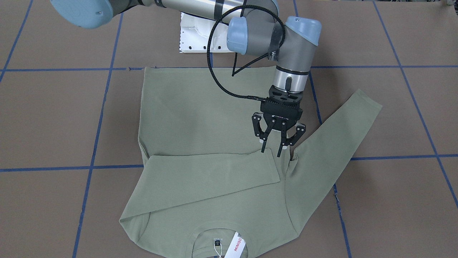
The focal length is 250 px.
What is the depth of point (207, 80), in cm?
96.6
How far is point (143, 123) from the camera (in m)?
0.877
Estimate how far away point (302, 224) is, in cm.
75.9
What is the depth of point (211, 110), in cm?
91.6
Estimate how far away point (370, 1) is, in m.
1.199
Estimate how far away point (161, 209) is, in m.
0.758
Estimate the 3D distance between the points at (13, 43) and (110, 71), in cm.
43.3
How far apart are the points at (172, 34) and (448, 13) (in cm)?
132.1
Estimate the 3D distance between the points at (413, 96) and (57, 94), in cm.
136.9
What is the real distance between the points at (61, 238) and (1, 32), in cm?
89.5
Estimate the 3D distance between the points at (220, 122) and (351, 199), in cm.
50.9
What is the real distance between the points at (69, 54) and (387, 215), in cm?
130.1
